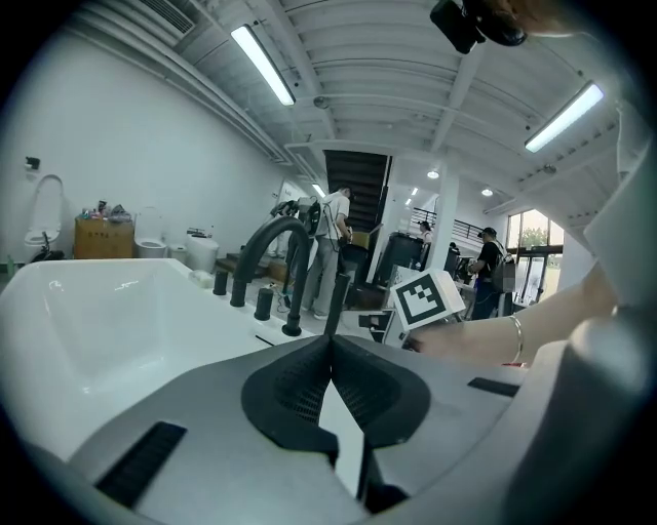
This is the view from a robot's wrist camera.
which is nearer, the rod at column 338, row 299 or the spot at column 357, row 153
The rod at column 338, row 299.
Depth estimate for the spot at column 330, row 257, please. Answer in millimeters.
It's roughly 2040 mm from the lens.
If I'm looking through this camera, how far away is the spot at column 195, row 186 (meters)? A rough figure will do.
It's roughly 2.18 m from the lens.
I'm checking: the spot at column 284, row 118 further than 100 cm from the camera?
Yes.
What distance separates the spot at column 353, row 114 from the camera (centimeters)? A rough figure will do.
Looks like 225 cm.
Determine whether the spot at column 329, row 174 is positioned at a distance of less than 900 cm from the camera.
Yes.
